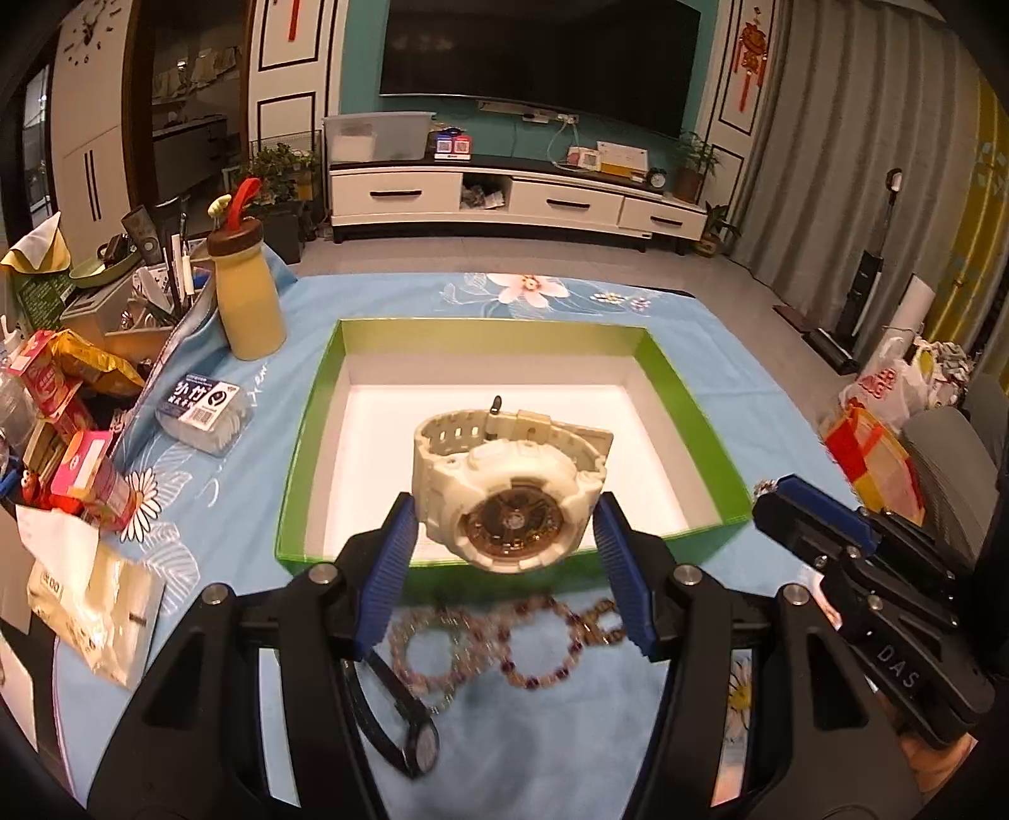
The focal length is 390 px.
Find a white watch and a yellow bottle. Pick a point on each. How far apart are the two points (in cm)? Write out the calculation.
White watch: at (506, 488), depth ≈ 9.3 cm
Yellow bottle: at (246, 291), depth ≈ 30.7 cm
Gap across the image ≈ 28.3 cm
Depth gap = 30.7 − 9.3 = 21.4 cm
Distance = √(gap across the image² + depth gap²) = √(28.3² + 21.4²) = 35.5 cm
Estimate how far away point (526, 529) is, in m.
0.105
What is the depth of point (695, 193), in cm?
194.4
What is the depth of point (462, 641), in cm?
19.1
